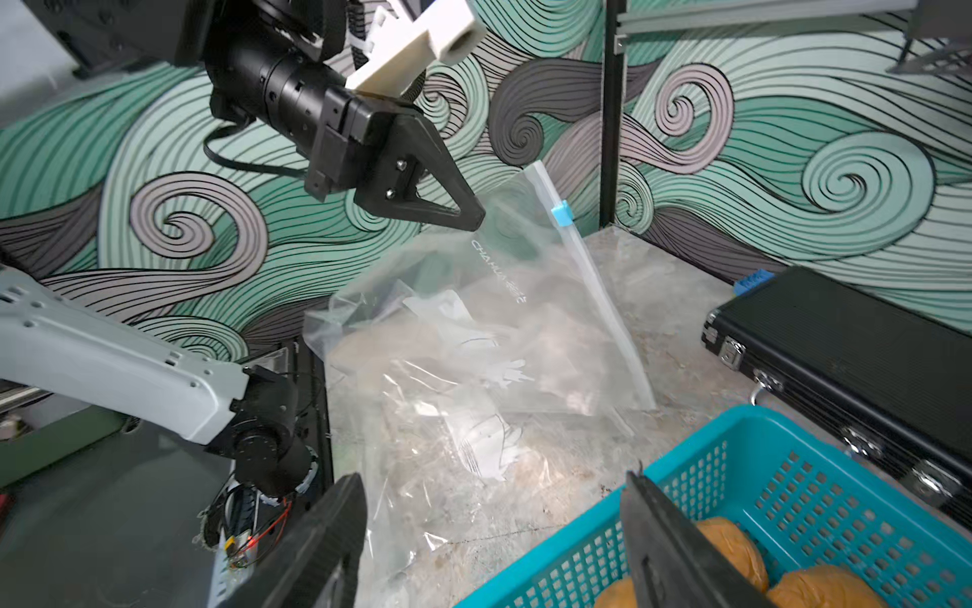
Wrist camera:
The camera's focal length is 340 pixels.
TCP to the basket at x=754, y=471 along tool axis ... 171 mm.
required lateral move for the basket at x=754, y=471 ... Right.
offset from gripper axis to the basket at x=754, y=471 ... Right 254 mm; down 204 mm.
